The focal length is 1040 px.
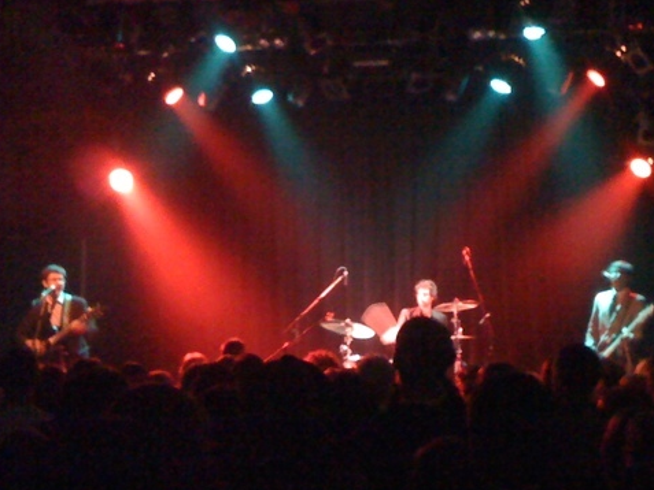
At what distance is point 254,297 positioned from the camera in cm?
1258

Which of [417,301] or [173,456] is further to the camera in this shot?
[417,301]

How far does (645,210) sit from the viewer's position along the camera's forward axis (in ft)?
37.3

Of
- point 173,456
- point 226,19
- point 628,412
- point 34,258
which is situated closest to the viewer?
point 173,456

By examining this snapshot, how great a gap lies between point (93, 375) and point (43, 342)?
19.7 ft

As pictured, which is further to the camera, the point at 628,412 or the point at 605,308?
the point at 605,308

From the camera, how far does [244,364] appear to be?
3.47 metres

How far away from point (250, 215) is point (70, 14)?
460 cm

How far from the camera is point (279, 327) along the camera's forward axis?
1251 centimetres

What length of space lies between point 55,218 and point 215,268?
6.78 feet

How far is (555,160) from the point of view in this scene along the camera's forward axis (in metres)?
11.8

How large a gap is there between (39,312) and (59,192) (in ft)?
8.13

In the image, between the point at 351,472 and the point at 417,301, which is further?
the point at 417,301

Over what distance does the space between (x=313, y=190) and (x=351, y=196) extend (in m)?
0.47

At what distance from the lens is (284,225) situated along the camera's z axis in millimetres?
12611

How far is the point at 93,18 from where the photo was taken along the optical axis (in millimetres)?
8550

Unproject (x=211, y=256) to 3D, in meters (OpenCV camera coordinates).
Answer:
(-1.38, 0.14, 12.58)

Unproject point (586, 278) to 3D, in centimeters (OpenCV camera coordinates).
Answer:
(294, 38, 1171)

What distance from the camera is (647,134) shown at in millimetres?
9567

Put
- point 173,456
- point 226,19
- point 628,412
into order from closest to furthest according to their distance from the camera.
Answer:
point 173,456 < point 628,412 < point 226,19

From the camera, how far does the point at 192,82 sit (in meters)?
10.2

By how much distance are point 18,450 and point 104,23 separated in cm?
644

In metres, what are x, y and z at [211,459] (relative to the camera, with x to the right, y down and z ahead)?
(-0.29, 0.53, 2.60)
